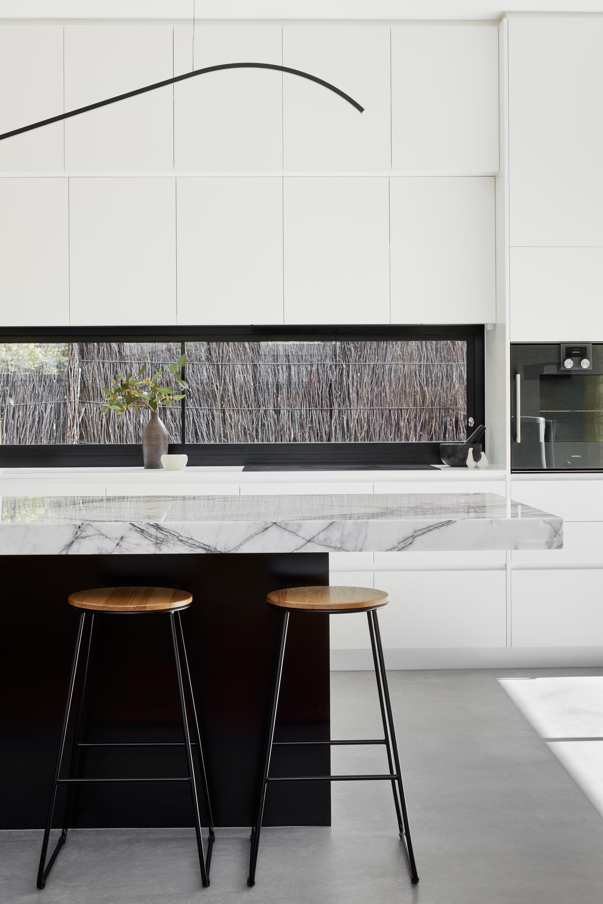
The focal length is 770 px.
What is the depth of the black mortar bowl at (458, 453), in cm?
435.5
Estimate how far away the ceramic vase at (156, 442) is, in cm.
428.9
